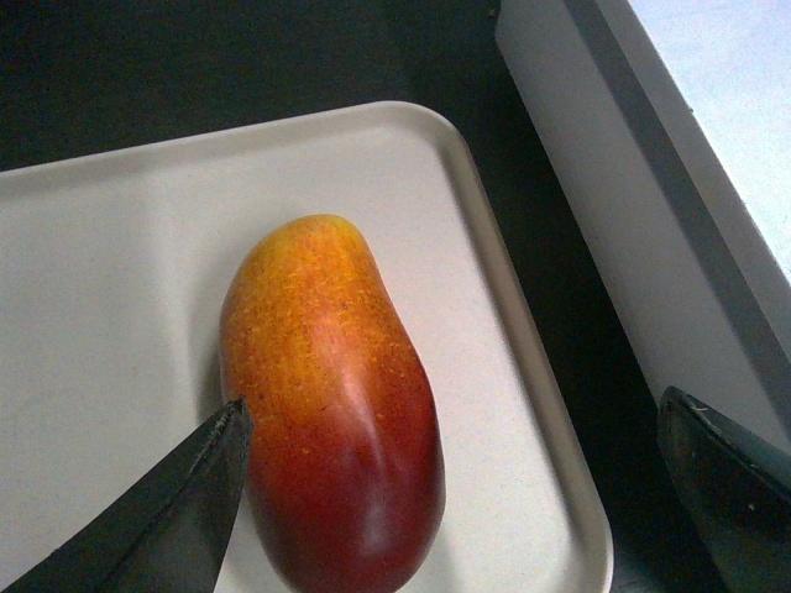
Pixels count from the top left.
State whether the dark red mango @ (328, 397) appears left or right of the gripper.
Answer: left
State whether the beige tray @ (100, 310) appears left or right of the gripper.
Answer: left
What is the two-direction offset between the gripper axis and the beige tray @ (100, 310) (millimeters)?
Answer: 129 left, then 30 down
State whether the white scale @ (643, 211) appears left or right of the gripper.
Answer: right
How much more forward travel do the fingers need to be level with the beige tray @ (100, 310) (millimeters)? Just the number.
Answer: 93
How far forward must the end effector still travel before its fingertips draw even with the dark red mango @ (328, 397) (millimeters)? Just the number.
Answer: 23
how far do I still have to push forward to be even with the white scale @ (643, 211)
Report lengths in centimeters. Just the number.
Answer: 7.3
